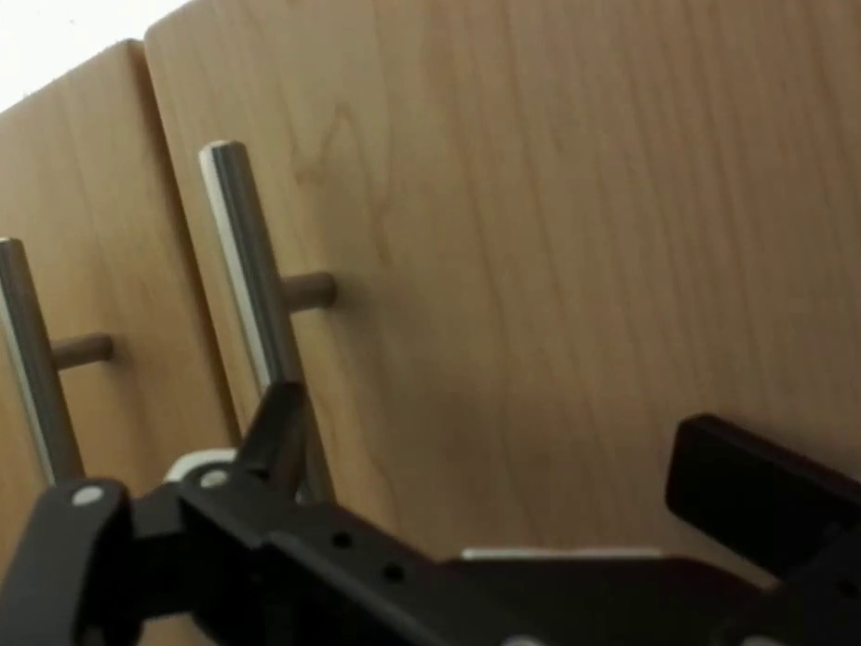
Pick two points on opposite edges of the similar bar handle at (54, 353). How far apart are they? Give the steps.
Physical span: about 3.1 cm
Edge pixels: (13, 365), (111, 338)
Span in pixels = sqrt((111 - 13)^2 + (365 - 338)^2) = 102 px
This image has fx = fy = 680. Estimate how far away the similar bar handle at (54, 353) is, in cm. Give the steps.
Depth = focal length * physical span / span in pixels = 680 * 3.1 / 102 = 20.7 cm
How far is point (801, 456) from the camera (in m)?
0.124
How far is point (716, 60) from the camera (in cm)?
13.2
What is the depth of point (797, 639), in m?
0.071
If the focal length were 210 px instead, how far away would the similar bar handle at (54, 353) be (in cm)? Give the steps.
Depth = focal length * physical span / span in pixels = 210 * 3.1 / 102 = 6.4 cm
